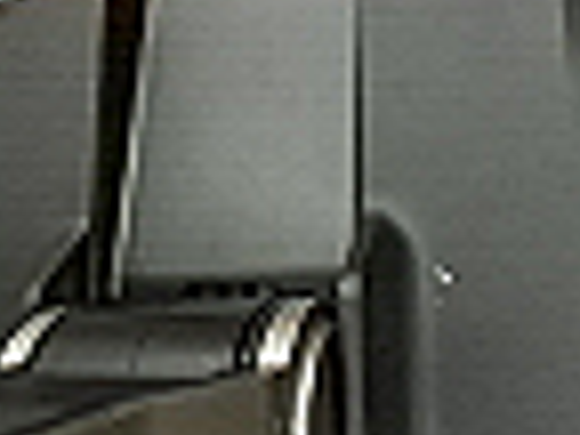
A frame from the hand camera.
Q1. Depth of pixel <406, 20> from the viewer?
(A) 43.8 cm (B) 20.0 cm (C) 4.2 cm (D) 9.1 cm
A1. A

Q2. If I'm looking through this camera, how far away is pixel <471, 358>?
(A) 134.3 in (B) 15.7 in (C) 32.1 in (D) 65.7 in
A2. B

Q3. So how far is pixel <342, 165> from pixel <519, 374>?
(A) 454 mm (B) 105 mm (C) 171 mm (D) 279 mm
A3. C

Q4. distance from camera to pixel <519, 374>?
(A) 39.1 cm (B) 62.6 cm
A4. A

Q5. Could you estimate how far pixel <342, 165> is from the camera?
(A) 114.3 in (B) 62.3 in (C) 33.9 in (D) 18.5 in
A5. D

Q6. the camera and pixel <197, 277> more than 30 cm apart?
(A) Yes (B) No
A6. A

